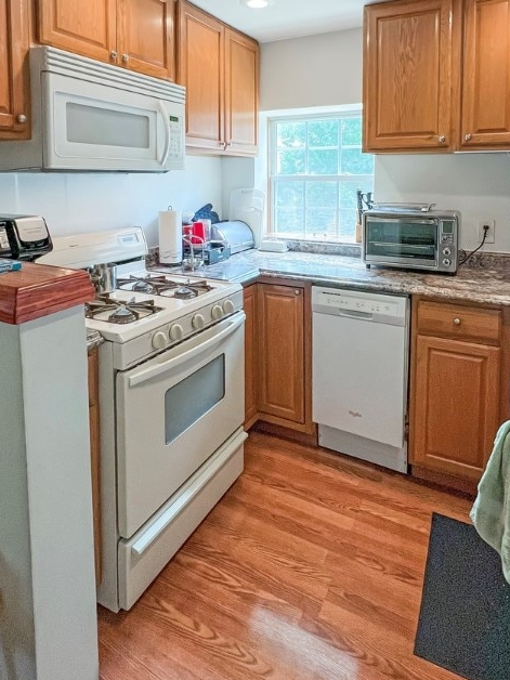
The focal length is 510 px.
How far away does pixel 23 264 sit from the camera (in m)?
0.98

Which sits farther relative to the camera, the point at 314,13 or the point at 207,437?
the point at 314,13

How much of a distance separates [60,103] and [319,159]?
1884 millimetres

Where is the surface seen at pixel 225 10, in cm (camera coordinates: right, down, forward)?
(-15, -168, 249)

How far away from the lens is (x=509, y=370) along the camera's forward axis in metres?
2.12

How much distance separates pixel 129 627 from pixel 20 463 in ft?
3.55

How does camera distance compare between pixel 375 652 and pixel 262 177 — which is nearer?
pixel 375 652

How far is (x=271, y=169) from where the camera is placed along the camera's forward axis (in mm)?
3383

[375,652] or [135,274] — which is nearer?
[375,652]

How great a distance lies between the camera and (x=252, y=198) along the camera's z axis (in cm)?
329

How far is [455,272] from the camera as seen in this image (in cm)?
244

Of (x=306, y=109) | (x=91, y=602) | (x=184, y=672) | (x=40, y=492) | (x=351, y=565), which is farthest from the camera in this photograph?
(x=306, y=109)

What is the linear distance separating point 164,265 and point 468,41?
5.97 ft

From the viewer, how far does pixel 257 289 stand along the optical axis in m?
2.67

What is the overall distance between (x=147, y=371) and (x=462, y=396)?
1397 millimetres

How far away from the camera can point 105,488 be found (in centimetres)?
167

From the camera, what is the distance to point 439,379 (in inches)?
89.9

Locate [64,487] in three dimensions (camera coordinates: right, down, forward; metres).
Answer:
(-0.35, 0.27, 0.95)

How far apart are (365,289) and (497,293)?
1.84 feet

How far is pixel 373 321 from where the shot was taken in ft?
7.80

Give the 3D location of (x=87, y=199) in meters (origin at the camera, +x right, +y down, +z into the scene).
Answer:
(-0.80, -0.67, 2.37)

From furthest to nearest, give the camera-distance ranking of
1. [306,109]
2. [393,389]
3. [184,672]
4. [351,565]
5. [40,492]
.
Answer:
[306,109] > [393,389] > [351,565] > [184,672] > [40,492]

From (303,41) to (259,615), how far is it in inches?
117
